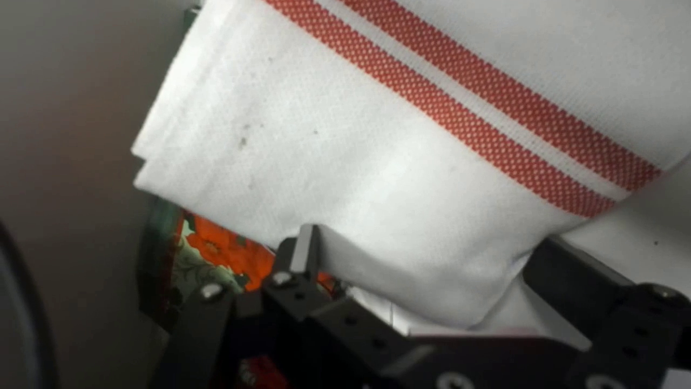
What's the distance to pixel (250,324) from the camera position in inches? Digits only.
4.3
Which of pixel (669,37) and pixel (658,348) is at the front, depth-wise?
pixel (658,348)
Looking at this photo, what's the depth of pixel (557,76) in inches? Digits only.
4.8
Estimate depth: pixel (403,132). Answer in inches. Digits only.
5.5
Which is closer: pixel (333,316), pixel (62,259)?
pixel (333,316)
